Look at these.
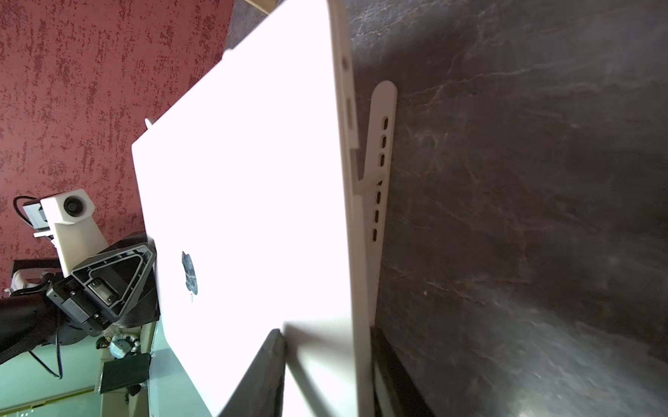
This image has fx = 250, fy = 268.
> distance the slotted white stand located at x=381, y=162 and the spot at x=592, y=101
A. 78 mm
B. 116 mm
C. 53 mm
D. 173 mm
B
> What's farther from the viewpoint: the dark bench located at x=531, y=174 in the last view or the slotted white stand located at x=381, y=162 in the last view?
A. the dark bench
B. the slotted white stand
B
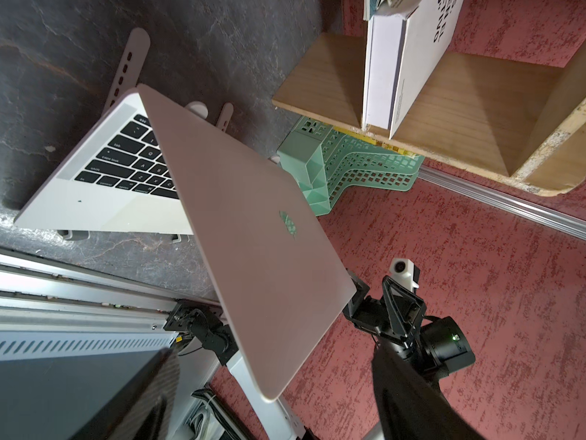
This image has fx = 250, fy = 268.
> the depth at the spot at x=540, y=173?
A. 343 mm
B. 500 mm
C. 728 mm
A
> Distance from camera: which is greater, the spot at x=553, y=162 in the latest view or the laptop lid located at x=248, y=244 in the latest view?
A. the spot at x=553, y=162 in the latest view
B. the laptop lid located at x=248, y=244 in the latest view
A
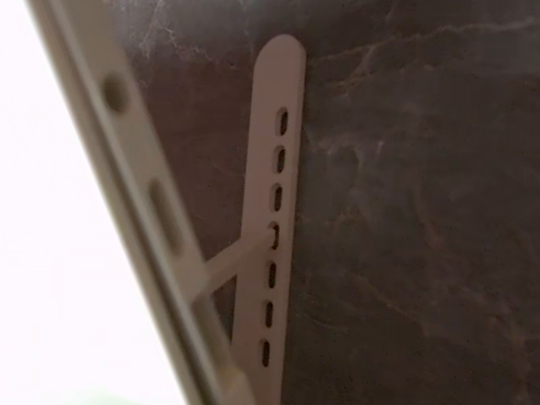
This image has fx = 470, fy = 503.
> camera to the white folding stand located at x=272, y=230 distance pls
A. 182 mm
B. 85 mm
A
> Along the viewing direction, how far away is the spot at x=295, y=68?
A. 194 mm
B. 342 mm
A
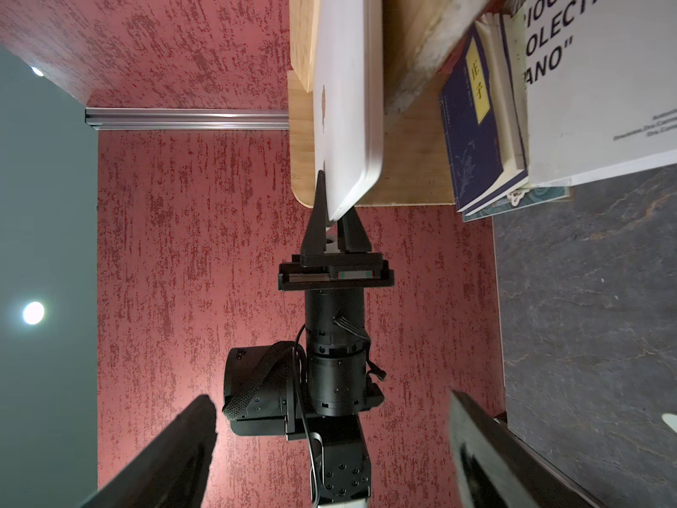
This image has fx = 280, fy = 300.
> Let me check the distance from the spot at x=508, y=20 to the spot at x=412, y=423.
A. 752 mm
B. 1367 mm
A
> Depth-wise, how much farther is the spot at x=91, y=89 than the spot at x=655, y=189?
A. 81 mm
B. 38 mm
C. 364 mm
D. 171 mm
D
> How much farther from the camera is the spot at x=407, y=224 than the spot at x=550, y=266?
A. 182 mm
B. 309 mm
A
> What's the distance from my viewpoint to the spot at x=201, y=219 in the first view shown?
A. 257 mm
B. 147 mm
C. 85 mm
B
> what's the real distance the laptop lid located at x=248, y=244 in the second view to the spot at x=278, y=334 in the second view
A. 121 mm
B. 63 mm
B
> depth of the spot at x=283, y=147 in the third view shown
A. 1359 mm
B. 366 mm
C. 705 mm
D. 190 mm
D
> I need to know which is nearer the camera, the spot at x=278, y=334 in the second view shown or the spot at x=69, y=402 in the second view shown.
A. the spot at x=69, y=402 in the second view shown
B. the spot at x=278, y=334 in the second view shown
B
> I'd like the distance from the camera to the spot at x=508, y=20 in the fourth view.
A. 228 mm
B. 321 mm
B
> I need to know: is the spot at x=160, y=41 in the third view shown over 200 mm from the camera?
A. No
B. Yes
B
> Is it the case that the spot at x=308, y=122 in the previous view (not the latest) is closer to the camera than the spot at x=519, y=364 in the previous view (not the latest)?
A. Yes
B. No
B
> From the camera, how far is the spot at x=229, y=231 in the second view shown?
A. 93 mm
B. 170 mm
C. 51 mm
B
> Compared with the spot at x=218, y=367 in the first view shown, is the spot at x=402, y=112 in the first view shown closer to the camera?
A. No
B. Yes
A
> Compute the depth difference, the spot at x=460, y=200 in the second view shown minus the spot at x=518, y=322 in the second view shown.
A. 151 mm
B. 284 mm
A
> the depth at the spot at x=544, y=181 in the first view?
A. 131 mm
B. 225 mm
A
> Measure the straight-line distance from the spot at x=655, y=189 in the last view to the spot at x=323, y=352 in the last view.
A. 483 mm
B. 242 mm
A
